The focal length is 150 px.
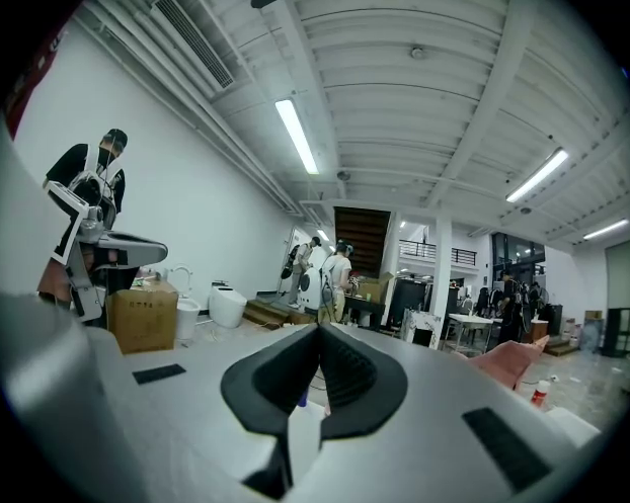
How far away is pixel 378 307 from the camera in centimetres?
207.5

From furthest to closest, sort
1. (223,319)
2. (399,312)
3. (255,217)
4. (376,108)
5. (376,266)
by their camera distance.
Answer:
(376,266)
(255,217)
(399,312)
(223,319)
(376,108)

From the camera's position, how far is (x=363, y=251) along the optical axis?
419.0 centimetres

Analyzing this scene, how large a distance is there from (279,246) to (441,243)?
12.153 feet

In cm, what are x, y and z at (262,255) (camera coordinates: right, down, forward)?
(-120.9, 9.7, 344.3)

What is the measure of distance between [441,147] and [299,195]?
3119 millimetres

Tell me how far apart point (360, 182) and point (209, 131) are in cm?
265.8

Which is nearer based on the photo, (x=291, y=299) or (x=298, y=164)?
(x=298, y=164)

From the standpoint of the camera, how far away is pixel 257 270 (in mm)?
3355

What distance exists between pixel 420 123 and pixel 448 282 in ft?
8.310

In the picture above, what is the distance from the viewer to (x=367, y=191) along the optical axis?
9.552 feet

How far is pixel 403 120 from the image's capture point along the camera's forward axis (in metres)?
1.250

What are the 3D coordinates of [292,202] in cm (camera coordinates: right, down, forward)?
(-51.9, -109.8, 333.2)

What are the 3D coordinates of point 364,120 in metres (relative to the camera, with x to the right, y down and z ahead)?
(0.579, -1.562, 1.424)

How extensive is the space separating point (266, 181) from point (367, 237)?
9.035ft

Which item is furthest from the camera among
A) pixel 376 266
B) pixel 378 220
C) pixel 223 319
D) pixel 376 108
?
pixel 376 266

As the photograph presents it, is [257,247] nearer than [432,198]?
No

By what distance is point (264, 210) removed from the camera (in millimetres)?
3240

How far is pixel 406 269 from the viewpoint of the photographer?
24.994 feet

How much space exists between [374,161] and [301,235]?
3462 mm

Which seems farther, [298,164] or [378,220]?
[378,220]

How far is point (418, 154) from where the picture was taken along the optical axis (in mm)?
1633

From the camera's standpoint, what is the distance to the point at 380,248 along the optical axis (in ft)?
13.124
